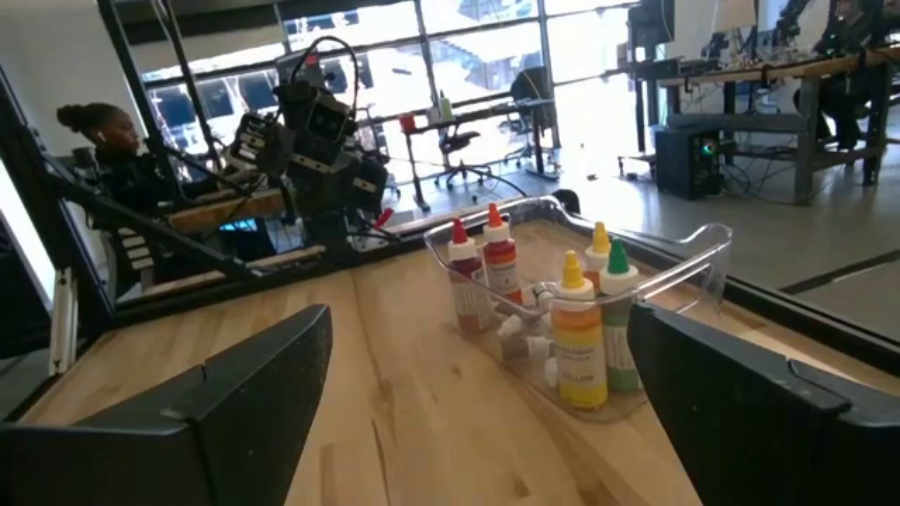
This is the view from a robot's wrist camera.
Operator: I need to know which of the red-labelled bottle at 470,295 and the green cap is farther from the camera. Return JSON.
Robot: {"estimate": "red-labelled bottle"}
Operator: What's the span of the red-labelled bottle at 470,295 along its longest direction, in mm? Return JSON.
Robot: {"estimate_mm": 122}
Operator: Quick check: width of the red-labelled bottle at 470,295, in mm? Return JSON.
Robot: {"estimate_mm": 36}
